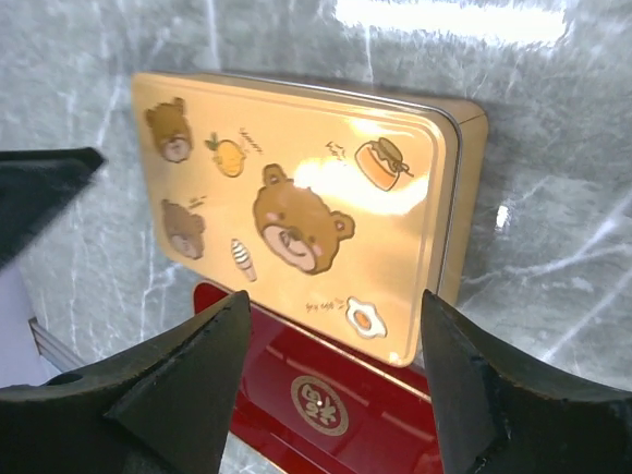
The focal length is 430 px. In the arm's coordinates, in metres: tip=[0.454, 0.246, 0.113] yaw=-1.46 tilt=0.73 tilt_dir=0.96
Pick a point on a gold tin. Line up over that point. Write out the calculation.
Gold tin: pixel (319, 199)
Going straight down, the gripper lands at: (390, 260)
Offset right in the picture ≈ -0.035 m
Offset up in the picture ≈ 0.020 m
Picture right, in the arm's axes = (cos(yaw), sin(yaw)) = (cos(-1.46), sin(-1.46)) = (0.111, -0.994)
Picture up, in the arm's axes = (-sin(yaw), cos(yaw)) = (0.994, 0.111)
Move = offset right × picture right + offset up × picture up = -0.035 × (0.111, -0.994) + 0.020 × (0.994, 0.111) = (0.016, 0.037) m
New position = tip + move = (0.454, 0.246) + (0.016, 0.037) = (0.470, 0.283) m
Distance to move = √(0.016² + 0.037²) = 0.040 m
Lined up before the move (within 0.02 m)? 0.040 ≥ 0.02, so no
